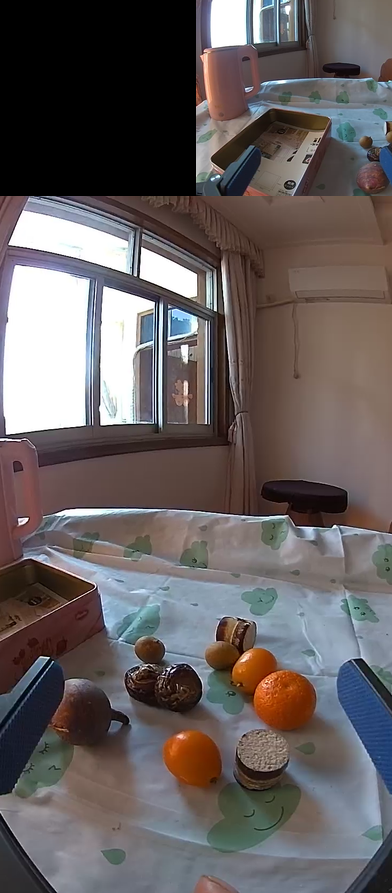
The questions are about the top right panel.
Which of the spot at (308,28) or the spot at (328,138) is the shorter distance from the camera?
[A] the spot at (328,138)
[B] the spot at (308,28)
A

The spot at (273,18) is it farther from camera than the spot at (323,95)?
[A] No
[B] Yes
B

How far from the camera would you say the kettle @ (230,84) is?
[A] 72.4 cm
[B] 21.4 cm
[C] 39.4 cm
C

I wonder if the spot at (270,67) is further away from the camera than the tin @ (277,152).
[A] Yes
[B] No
A

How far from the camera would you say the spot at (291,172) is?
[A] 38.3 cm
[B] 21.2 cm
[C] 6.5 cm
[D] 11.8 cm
B

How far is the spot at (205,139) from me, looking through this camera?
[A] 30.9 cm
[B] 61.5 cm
A

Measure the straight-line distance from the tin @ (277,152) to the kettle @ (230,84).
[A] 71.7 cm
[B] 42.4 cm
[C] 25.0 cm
C

